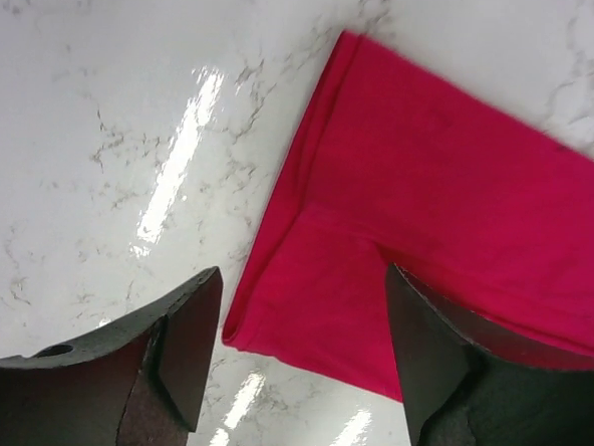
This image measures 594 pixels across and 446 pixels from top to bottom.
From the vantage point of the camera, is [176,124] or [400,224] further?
[400,224]

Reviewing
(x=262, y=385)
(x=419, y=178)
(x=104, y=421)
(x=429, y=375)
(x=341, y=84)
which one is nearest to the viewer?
(x=104, y=421)

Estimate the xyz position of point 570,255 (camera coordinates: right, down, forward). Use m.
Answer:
(0.193, 0.023, 0.270)

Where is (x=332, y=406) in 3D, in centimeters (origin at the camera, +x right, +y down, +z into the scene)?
(2.8, 14.4, 30.5)

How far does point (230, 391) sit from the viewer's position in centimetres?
29.3

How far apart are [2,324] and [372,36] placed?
11.68 inches

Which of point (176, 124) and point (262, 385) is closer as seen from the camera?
point (176, 124)

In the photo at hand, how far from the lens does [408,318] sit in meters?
0.115

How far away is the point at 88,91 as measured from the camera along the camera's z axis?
0.218 meters

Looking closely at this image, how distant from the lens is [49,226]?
0.242m

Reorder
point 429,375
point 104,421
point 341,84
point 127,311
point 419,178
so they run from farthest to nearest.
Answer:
point 127,311
point 419,178
point 341,84
point 429,375
point 104,421

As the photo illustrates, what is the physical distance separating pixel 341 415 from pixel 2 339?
250mm

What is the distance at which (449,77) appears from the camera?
228 mm

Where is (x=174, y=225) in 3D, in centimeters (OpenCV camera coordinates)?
(-7.7, 0.2, 24.7)

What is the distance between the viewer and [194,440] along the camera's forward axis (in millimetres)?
308

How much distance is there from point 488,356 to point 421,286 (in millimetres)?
52

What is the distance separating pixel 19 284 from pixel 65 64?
0.465ft

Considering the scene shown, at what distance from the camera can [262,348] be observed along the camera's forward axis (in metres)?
0.272

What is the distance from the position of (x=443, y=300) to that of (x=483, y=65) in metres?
0.179

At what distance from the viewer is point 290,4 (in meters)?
0.210

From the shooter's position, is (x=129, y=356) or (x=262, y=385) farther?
(x=262, y=385)

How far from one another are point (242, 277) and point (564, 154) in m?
0.222

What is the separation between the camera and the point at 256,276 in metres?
0.257
